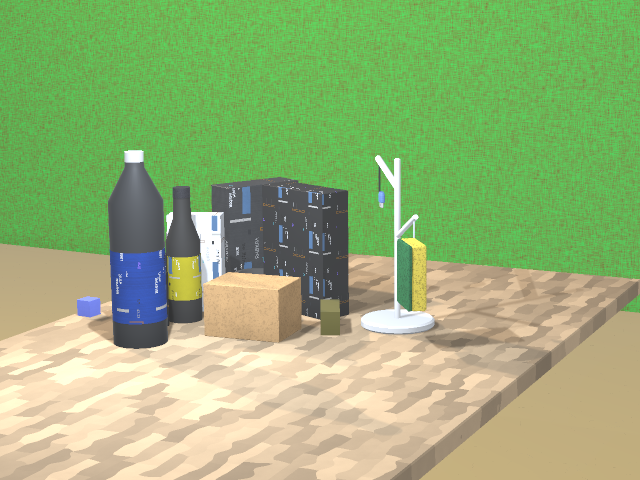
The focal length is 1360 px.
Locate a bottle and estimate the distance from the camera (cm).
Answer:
(183,262), 231.3 cm

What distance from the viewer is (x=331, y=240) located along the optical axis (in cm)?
232.7

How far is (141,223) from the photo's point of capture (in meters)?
2.140

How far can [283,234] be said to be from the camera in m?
2.389

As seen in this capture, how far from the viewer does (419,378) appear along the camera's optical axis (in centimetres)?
199.7

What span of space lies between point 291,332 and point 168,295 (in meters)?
0.226

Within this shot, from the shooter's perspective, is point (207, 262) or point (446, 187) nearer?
point (207, 262)

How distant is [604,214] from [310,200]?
3.121 metres

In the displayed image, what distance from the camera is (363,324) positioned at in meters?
2.280

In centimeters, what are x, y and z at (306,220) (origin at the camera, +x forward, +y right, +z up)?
(233.7, -2.3, 3.3)

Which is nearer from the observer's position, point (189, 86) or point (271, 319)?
point (271, 319)

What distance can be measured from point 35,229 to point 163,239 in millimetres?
4610

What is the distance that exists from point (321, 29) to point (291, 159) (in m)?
0.576

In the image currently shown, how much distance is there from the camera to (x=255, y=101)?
5914 millimetres

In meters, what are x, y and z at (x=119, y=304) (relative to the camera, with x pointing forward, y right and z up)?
(2.172, -0.319, -0.103)

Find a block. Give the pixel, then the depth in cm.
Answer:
(88, 306), 238.0 cm

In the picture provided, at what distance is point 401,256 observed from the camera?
2157 mm

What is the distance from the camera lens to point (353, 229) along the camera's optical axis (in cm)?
578.7

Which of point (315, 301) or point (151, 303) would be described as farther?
point (315, 301)
